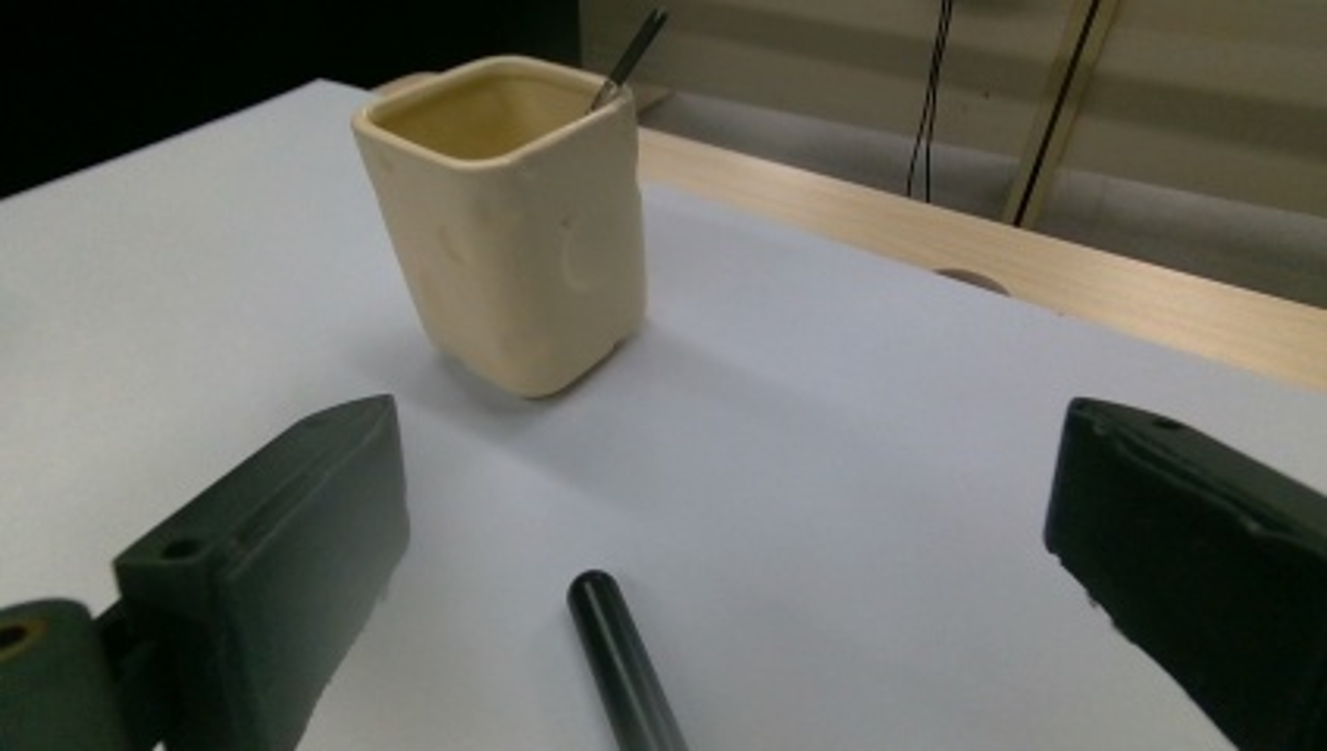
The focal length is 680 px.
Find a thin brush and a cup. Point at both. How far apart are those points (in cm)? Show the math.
Thin brush: at (627, 57), depth ≈ 23.4 cm
Cup: at (511, 220), depth ≈ 22.2 cm
Gap in the image plane ≈ 7.0 cm
Depth gap = 23.4 − 22.2 = 1.2 cm
Straight-line distance = √(gap in the image plane² + depth gap²) = √(7.0² + 1.2²) = 7.1 cm
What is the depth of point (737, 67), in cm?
150.3
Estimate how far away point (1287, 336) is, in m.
0.324
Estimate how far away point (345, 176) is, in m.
0.443
